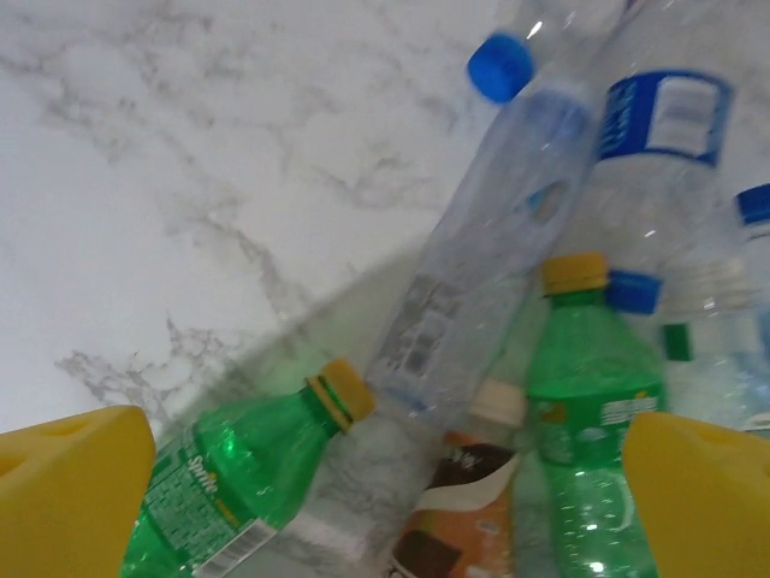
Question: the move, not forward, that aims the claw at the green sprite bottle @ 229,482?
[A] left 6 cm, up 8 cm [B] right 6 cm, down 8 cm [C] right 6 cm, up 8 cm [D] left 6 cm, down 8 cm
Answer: [D]

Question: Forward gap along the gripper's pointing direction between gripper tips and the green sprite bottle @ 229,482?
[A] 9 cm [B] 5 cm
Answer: [B]

